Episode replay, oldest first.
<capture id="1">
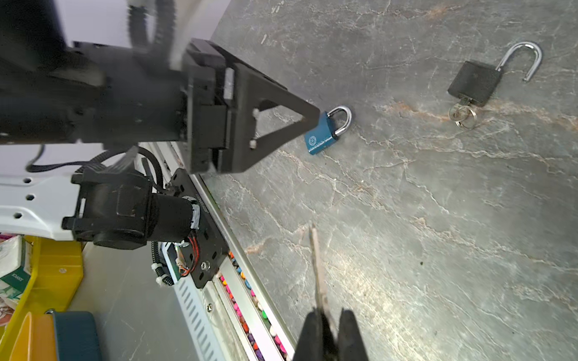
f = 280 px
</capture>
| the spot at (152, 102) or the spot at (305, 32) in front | The spot at (152, 102). |
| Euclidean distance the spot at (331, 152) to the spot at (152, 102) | 7in. |
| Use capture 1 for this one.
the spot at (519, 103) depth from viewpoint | 8in. |
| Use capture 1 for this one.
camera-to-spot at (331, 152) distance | 13in. |
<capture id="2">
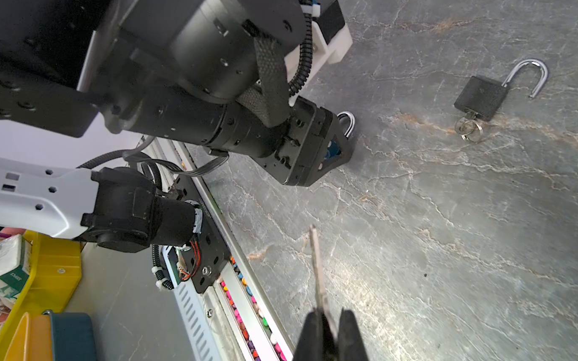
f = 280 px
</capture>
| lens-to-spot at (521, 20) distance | 9in. |
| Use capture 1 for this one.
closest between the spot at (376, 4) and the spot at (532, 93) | The spot at (532, 93). |
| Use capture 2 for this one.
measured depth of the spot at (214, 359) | 15in. |
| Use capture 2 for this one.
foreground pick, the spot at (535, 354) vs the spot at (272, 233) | The spot at (535, 354). |
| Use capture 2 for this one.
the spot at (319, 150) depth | 10in. |
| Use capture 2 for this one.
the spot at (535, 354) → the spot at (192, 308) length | 15in. |
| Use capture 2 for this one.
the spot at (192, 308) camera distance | 17in. |
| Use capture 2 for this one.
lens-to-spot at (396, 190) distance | 10in. |
